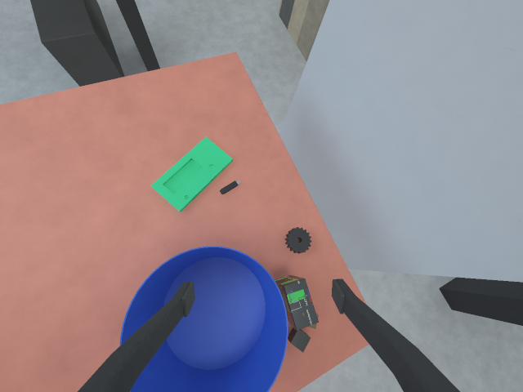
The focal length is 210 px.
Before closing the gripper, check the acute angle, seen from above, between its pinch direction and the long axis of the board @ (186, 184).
49°
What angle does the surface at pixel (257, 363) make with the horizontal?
83°
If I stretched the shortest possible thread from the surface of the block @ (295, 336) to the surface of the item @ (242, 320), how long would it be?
4.2 centimeters
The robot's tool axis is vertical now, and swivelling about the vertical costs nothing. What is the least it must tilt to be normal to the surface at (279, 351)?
87°
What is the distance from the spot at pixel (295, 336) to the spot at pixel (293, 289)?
10.2 centimeters
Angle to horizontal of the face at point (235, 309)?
0°
